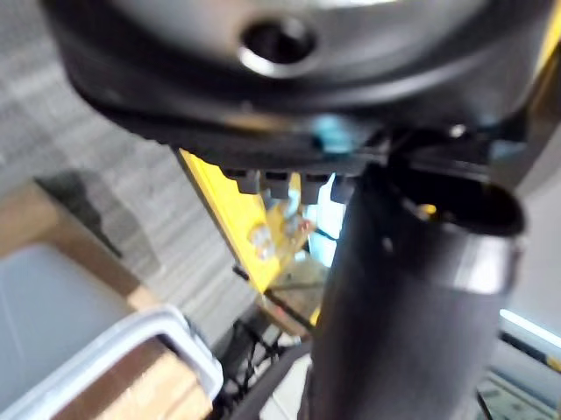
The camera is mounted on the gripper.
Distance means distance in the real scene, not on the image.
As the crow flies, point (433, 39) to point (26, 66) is 76.2 cm.
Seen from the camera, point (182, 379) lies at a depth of 43.4 cm.
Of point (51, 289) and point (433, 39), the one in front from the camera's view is point (433, 39).
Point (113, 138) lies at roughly 69.2 cm from the camera.
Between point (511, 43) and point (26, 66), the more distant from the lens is point (26, 66).
